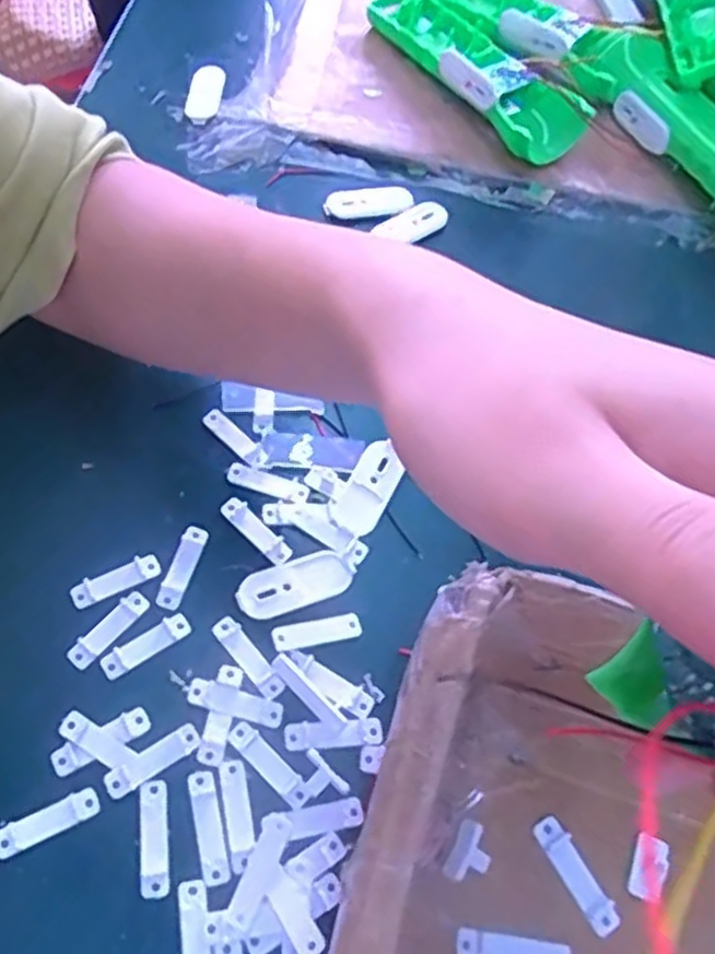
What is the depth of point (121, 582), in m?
0.325
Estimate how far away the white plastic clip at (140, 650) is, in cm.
31.4
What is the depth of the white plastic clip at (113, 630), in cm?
31.7
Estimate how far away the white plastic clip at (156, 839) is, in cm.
28.1
